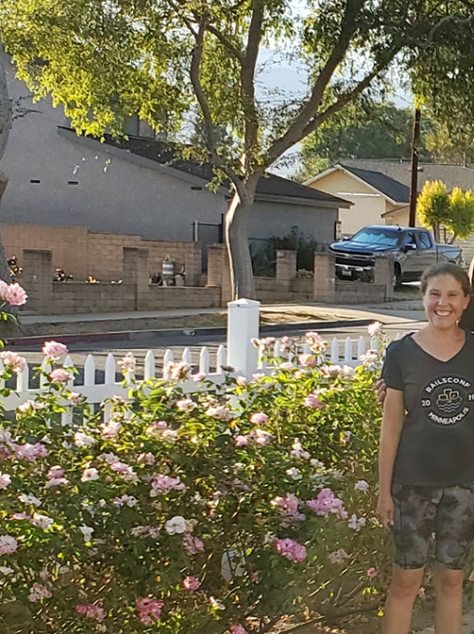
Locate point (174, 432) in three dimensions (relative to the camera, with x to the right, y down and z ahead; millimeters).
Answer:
(-218, 407, 4262)

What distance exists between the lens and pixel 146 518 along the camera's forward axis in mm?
4025

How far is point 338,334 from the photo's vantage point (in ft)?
70.7

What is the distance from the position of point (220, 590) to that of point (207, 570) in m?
0.09

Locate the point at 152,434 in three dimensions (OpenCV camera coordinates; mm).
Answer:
(-297, 413, 4263)

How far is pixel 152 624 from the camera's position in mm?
4031

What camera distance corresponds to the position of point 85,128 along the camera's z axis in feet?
81.6

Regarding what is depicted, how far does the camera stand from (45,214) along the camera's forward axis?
109 feet

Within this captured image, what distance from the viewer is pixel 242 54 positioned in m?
23.1

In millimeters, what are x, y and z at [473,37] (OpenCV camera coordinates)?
(4299, -5088, 21779)

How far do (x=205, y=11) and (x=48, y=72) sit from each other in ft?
12.5

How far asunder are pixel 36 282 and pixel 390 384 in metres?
20.8

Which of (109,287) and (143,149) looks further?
(143,149)

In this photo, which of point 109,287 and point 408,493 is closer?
point 408,493

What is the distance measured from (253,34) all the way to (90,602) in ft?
64.1

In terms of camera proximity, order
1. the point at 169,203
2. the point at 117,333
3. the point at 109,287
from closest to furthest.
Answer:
the point at 117,333 < the point at 109,287 < the point at 169,203

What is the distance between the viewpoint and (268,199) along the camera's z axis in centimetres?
3507

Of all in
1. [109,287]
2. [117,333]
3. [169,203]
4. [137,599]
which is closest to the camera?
[137,599]

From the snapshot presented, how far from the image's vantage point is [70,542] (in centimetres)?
369

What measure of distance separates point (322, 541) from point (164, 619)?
71cm

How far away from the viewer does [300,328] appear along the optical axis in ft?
77.7

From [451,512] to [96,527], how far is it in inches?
47.7

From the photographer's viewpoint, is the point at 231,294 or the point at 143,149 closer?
the point at 231,294
